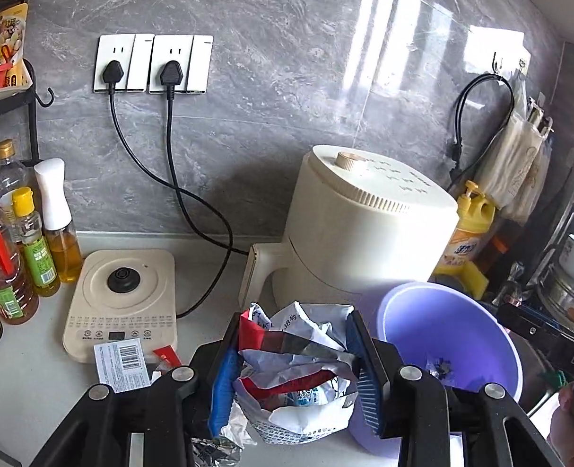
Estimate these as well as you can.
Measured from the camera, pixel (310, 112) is 17.4 in away.
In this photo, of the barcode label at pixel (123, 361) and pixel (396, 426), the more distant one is the barcode label at pixel (123, 361).
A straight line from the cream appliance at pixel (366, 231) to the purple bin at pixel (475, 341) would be 8.5 in long.
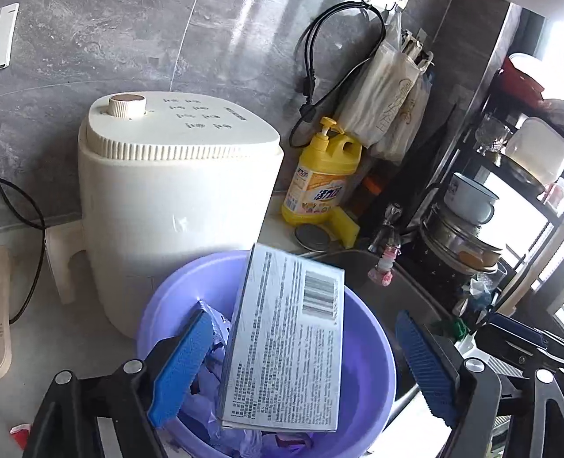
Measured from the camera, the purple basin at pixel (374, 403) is 6.6 in away.
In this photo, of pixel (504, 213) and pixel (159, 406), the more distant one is pixel (504, 213).
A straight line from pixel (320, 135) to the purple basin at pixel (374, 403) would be 17.7 in long.
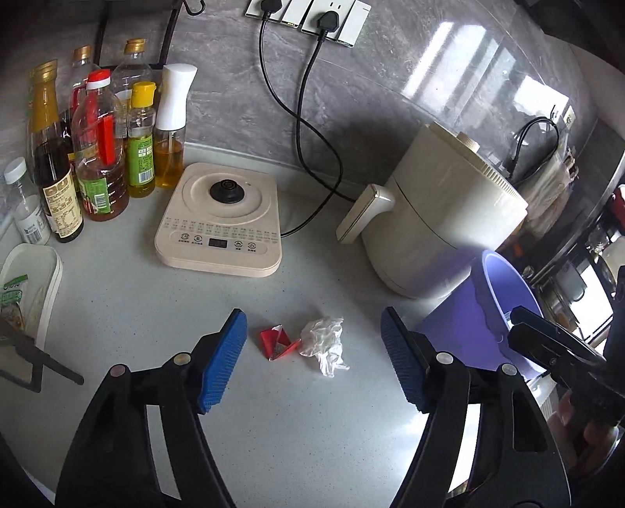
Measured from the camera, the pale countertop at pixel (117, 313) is 7.9 in away.
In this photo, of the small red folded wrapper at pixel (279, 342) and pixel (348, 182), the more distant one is pixel (348, 182).
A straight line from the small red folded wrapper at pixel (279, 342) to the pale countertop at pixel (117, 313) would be 7.8 in long.
